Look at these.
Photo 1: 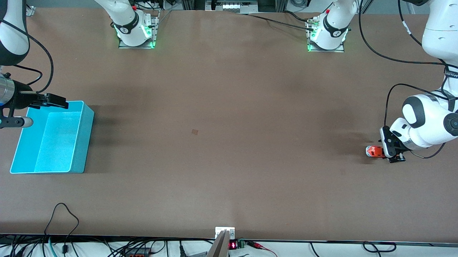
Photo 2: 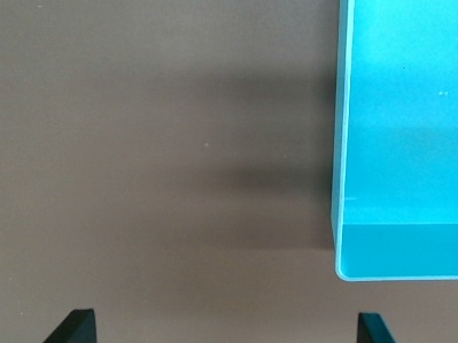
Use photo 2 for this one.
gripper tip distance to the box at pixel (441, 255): 34.9 cm
